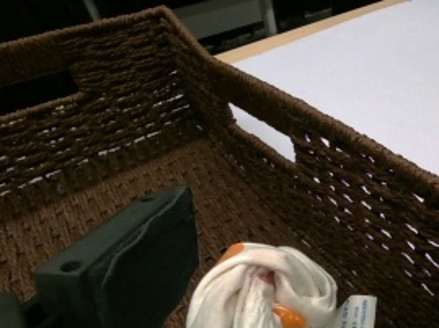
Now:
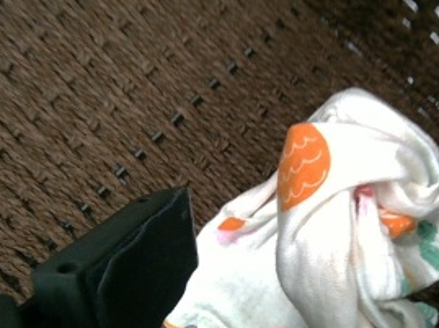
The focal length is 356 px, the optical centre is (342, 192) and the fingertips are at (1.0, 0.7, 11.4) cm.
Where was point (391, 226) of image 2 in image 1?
[282, 315]
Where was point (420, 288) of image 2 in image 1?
out of view
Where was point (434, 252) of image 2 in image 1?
out of view
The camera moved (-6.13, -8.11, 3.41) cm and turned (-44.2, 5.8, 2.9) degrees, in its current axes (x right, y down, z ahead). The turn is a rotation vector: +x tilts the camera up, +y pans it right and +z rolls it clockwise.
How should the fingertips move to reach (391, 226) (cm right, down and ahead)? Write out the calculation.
Same point in image 1: (282, 315)
Lens distortion: small
With the camera's turn undone = (282, 315) rotated by (44.2, -5.8, -2.9) degrees = (238, 29)
Disparity in y = 29 - 226 = -197 px
Pixels from centre = 29 - 192 = -163 px
Depth = (focal length * move down - pixels from centre * move ahead) / disparity = (356 * (-8.11) - (-163) * 3.41) / (-197) = (-2887.16 - (-555.83)) / (-197) = -2331.33 / (-197) = 11.8 cm
Right of the camera = (x - centre x) * depth / focal length = (391 - 342) * 11.8 / 356 = 1.6 cm
Down from the camera = (y - centre y) * depth / focal length = (226 - 192) * 11.8 / 356 = 1.1 cm
From the fingertips = (right, down, depth) - fingertips = (1.6, 1.1, 11.8) - (1.0, 0.7, 11.4) = (0.6, 0.4, 0.4) cm
Between the fingers? yes
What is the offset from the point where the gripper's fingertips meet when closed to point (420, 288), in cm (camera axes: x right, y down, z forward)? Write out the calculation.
Same point in image 1: out of view, so can't triangulate
Estimated depth ~ 12.5 cm
Right of the camera = (x - centre x) * depth / focal length = (420 - 342) * 12.5 / 356 = 2.7 cm
Down from the camera = (y - centre y) * depth / focal length = (288 - 192) * 12.5 / 356 = 3.4 cm
From the fingertips = (right, down, depth) - fingertips = (2.7, 3.4, 12.5) - (1.0, 0.7, 11.4) = (1.7, 2.7, 1.1) cm
Between the fingers? no
